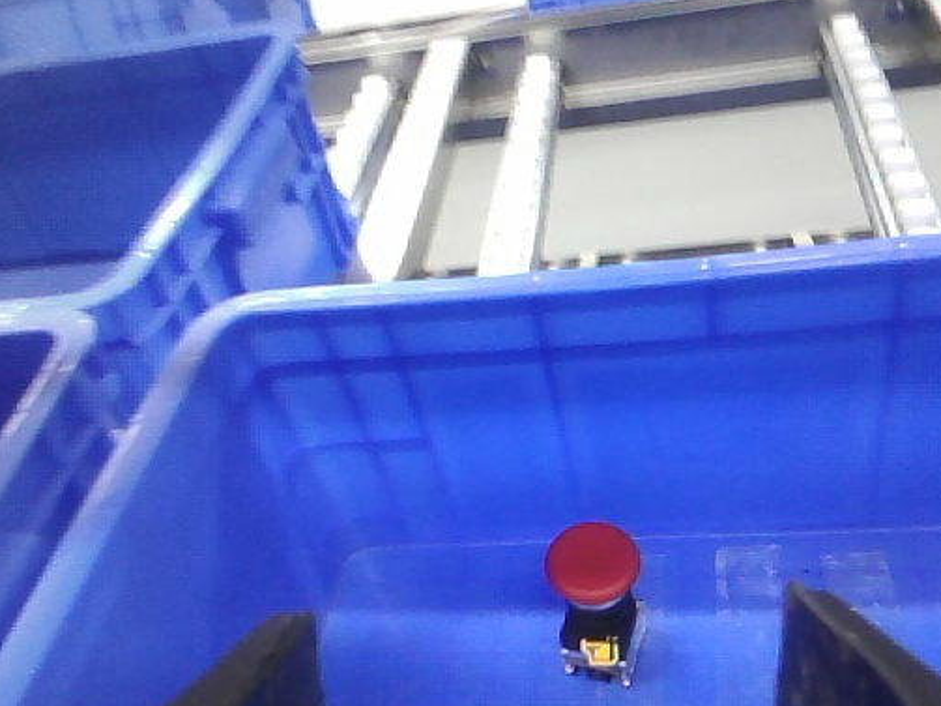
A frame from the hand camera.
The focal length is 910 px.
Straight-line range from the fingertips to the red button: 25 centimetres.
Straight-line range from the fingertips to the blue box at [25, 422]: 30 centimetres.
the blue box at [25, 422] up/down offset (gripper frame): Down: 5 centimetres.
